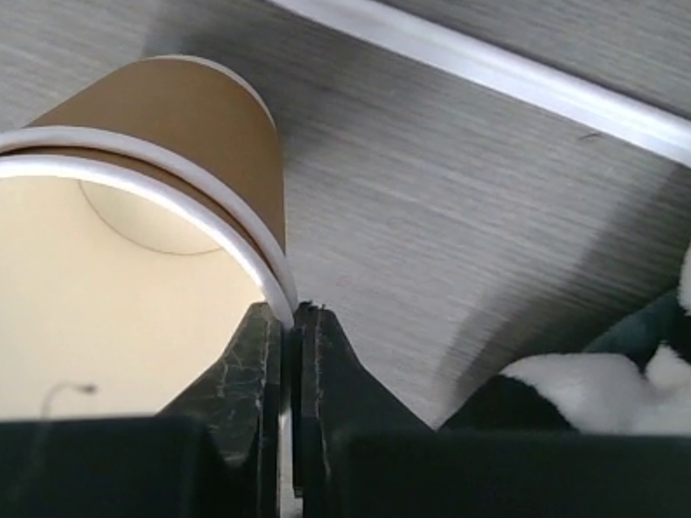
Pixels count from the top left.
Prompt: How far is the nested tan cups near (82, 291) from where the picture was taken? (Unit: centimeters) Leave out the unit.
Response: 18.1

Prompt: Is the spot at pixel (126, 367) at less than 8 cm from the camera?
Response: no

Prompt: what is distance of the spot at pixel (542, 391) to the camera
(Unit: centimeters) Leave out the unit.
Response: 22.5

Prompt: i need the depth for the spot at pixel (392, 263)
(Unit: centimeters) Leave out the unit.
Response: 25.5

Prompt: Relative to the camera, is the spot at pixel (556, 350) nearer than the spot at pixel (549, 86)?
Response: no

